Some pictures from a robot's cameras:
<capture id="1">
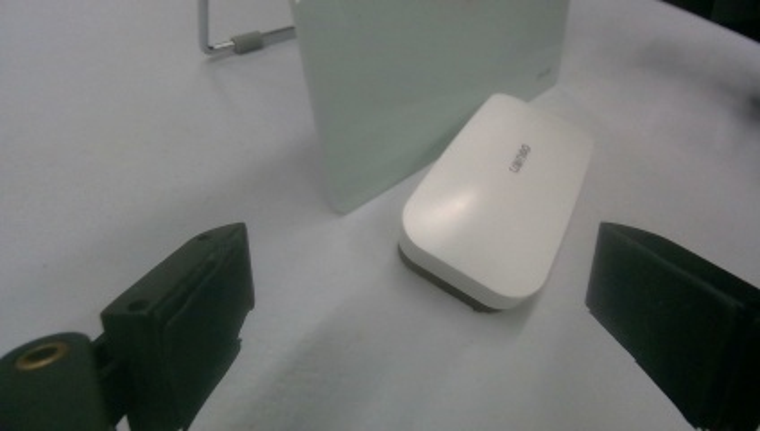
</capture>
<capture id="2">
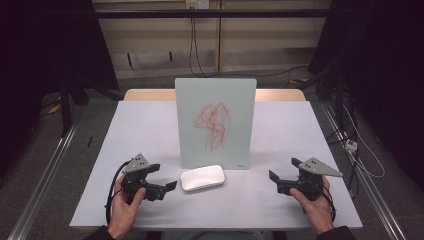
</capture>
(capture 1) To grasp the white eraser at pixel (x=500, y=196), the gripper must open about 6 cm.
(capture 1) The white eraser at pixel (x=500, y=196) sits 17 cm from the camera.
